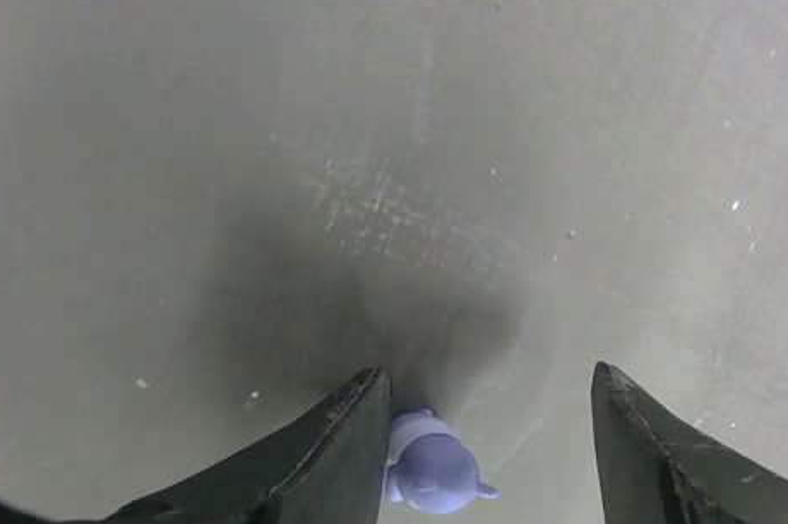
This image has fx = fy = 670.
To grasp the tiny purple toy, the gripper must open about 2.0 cm.
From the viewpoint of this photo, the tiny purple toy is 14.2 cm away.
